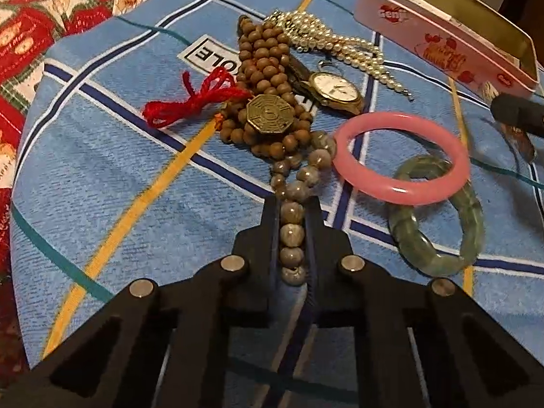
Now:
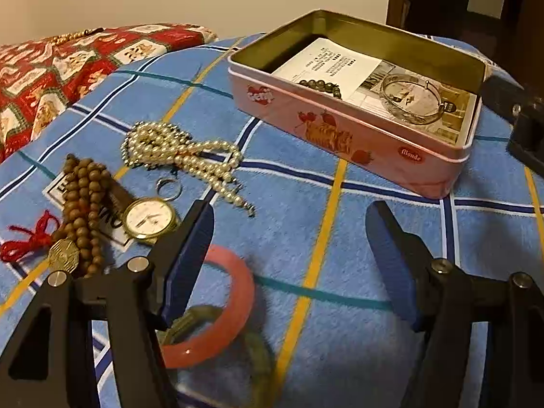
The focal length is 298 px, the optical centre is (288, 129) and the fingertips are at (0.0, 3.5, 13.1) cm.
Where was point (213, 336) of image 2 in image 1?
[449, 181]
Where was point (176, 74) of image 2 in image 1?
out of view
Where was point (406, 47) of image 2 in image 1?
[469, 10]
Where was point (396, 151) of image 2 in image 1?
[495, 76]
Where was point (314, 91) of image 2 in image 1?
[444, 20]
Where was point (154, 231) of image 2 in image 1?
[349, 99]
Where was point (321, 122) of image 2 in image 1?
[443, 44]
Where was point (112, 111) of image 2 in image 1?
out of view
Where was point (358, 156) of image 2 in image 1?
[464, 75]
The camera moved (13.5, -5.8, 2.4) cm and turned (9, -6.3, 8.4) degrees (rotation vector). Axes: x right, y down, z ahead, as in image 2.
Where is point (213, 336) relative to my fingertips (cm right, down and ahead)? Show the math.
Same point in image 1: (449, 181)
Lens distortion: too large to triangulate
Depth by eye ~ 9.6 cm
Right of the camera ~ -3.1 cm
Down from the camera ~ 8.4 cm
Offset = (right, down, depth) - fingertips = (-3.1, 8.4, 9.6) - (0.0, 3.5, 13.1) = (-3.1, 4.9, -3.5) cm
Between the fingers? no
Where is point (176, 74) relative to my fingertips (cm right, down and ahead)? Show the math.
Same point in image 1: out of view, so can't triangulate
Depth by eye ~ 29.7 cm
Right of the camera ~ -11.9 cm
Down from the camera ~ -5.9 cm
Offset = (right, down, depth) - fingertips = (-11.9, -5.9, 29.7) - (0.0, 3.5, 13.1) = (-11.9, -9.4, 16.6) cm
Between the fingers? no
